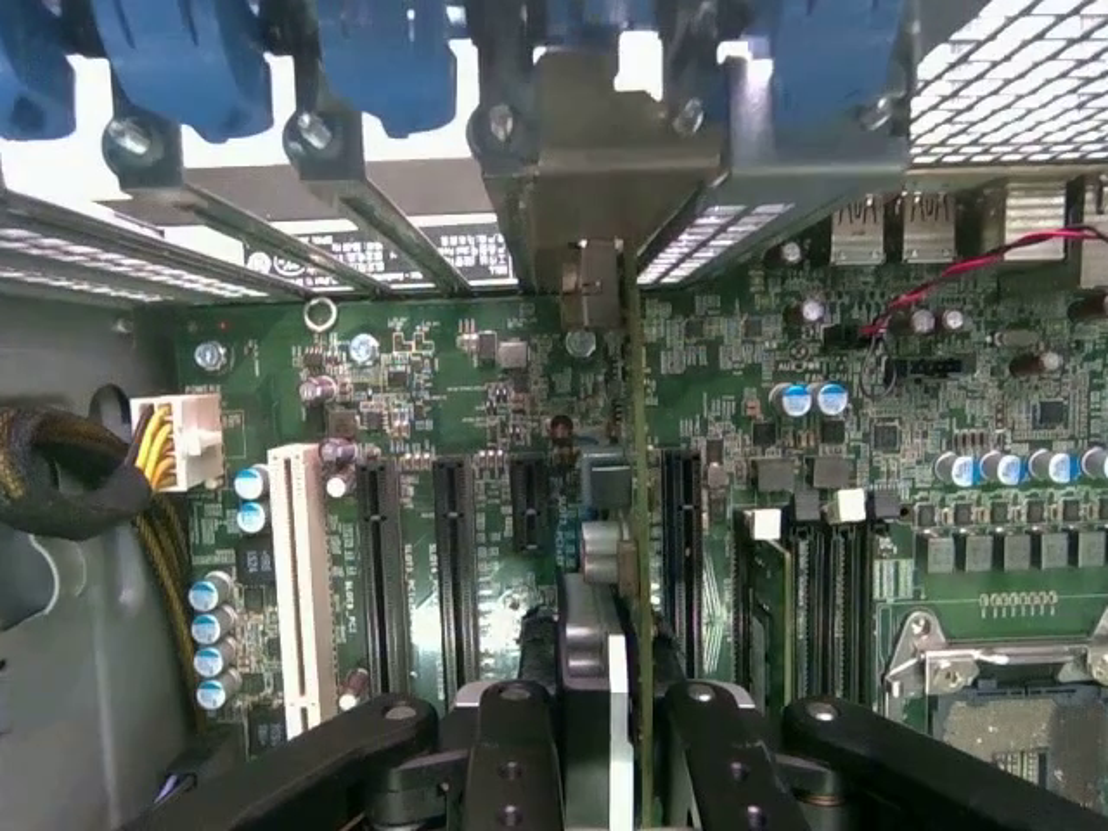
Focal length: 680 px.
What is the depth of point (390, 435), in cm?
18.5
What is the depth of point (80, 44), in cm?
7.0
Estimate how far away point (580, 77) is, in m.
0.07
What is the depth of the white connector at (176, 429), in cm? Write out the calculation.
Actual span ≈ 2.3 cm
Endpoints: (174, 395), (180, 490)
Span in the image = sqrt((180 - 174)^2 + (490 - 395)^2) = 95 px
Depth = focal length * actual span / span in the image = 680 * 2.3 / 95 = 16.5 cm
